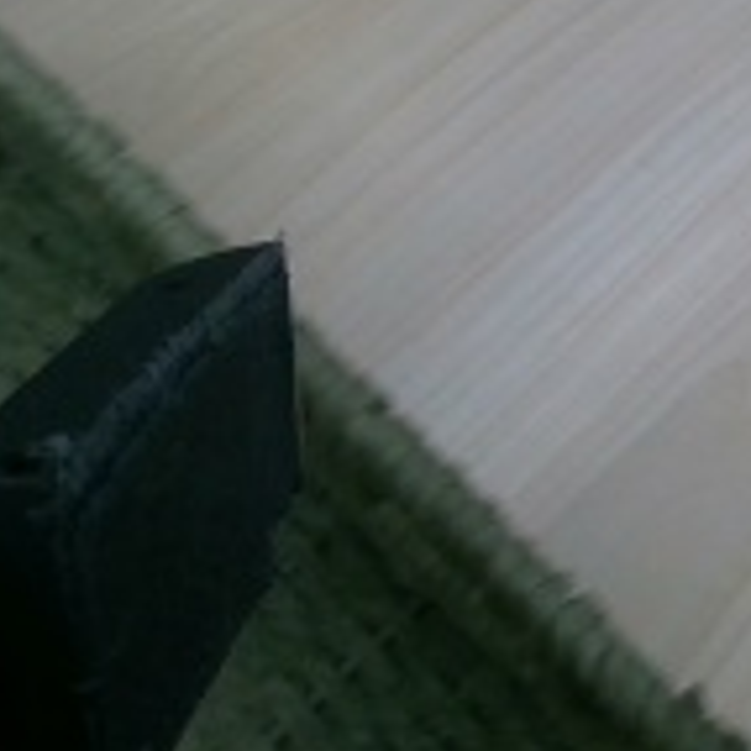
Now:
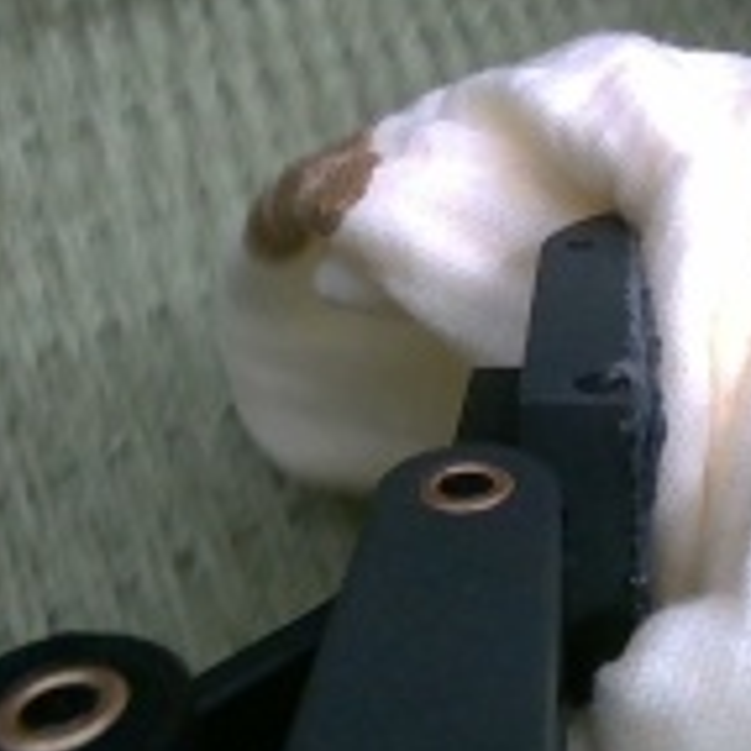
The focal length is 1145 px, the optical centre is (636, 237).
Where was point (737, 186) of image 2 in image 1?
out of view
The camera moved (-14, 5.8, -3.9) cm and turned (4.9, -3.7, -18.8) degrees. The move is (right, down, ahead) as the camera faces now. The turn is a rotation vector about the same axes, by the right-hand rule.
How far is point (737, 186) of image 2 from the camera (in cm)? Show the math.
Match in image 1: out of view, so can't triangulate
Depth ≈ 10.8 cm
